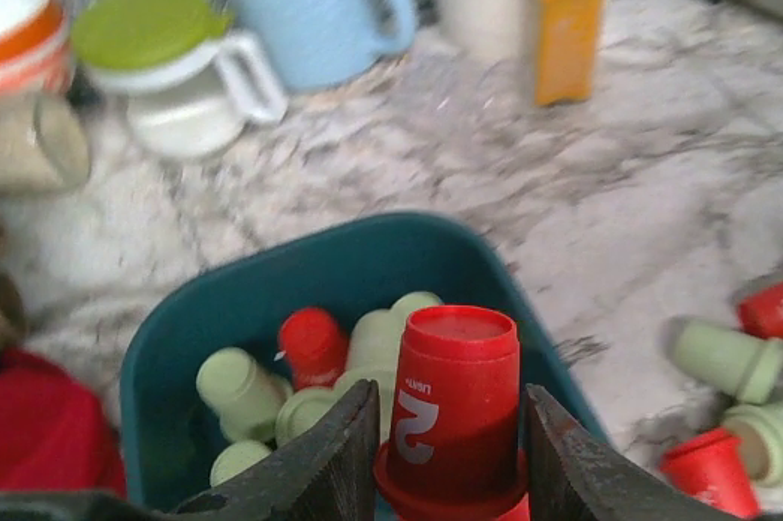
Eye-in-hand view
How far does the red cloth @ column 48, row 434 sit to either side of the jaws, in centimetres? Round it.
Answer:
left: 18cm
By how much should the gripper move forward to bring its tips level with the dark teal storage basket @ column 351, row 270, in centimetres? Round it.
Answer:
12cm
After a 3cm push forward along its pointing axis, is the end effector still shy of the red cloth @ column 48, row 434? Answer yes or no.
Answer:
yes
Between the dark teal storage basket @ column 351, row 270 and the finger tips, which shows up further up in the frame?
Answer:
the dark teal storage basket @ column 351, row 270
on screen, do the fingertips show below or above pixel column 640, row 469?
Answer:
above
